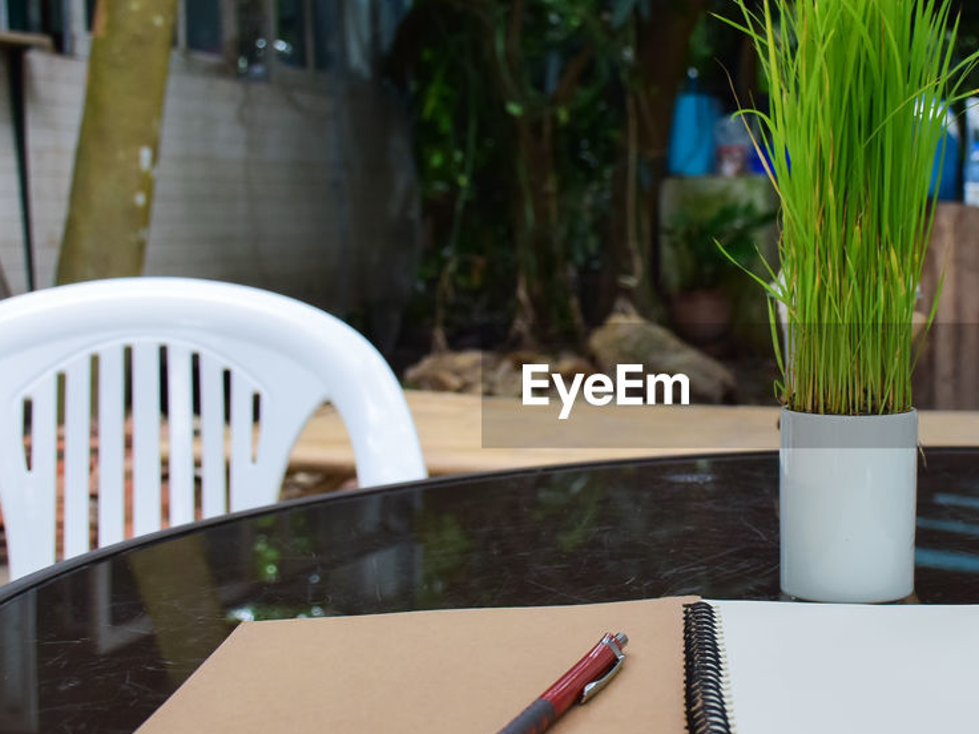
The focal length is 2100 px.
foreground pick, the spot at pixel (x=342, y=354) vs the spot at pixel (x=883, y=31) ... spot at pixel (x=883, y=31)
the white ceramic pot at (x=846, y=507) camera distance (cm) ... 88
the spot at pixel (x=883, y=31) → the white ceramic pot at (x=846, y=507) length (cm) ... 20
